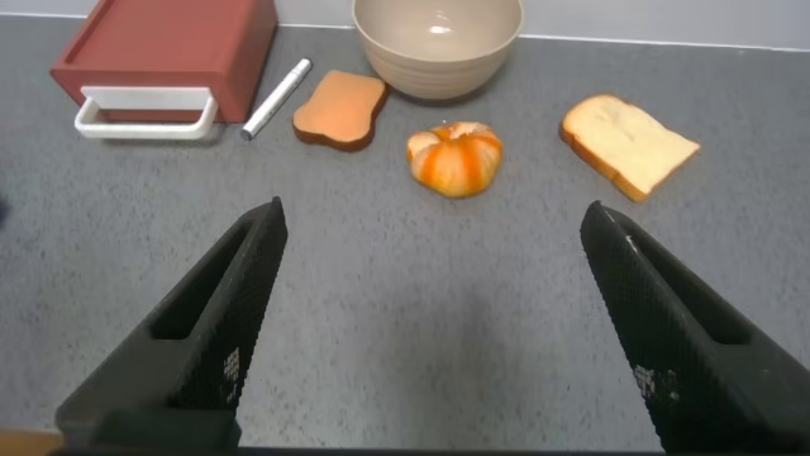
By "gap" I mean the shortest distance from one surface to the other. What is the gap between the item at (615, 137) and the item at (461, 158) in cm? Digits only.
9
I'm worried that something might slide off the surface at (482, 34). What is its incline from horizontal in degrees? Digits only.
61
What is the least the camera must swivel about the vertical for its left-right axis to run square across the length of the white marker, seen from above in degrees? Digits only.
25
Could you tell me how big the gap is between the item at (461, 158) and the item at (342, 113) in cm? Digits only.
4
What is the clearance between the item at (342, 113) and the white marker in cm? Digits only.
4
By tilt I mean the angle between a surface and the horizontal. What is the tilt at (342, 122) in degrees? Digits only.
1
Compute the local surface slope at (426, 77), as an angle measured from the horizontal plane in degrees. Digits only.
74
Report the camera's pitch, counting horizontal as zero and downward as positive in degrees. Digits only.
59
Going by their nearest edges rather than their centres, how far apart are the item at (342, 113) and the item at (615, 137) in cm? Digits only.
21
